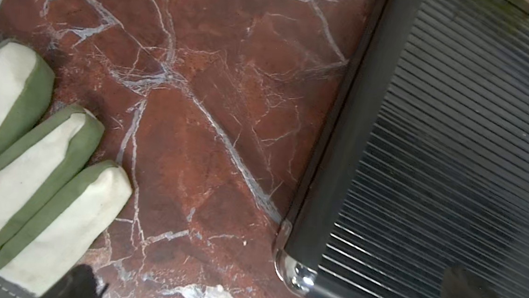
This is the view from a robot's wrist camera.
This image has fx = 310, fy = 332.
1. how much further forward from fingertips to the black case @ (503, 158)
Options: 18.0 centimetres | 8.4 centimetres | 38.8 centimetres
8.4 centimetres
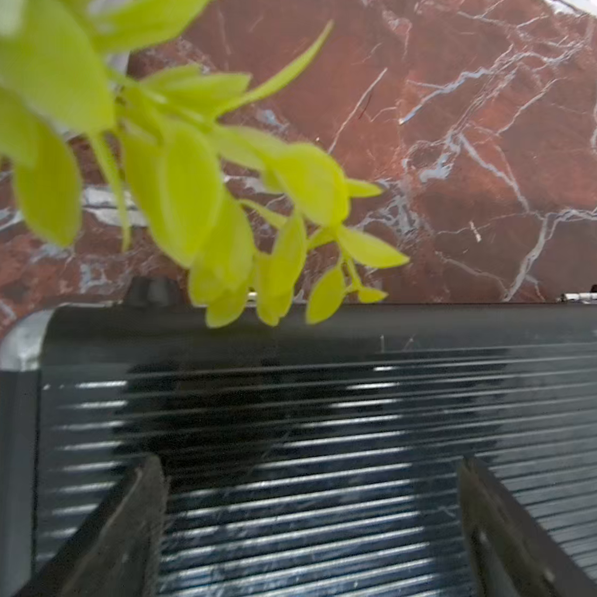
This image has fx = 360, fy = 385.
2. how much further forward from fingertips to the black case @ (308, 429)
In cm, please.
1.8 centimetres
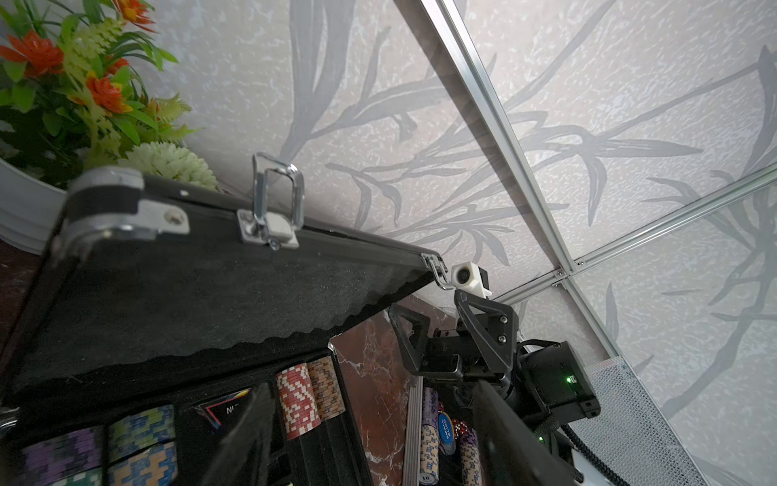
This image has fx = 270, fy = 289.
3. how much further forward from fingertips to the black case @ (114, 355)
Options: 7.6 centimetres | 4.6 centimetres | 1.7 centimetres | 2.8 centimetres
7.6 centimetres
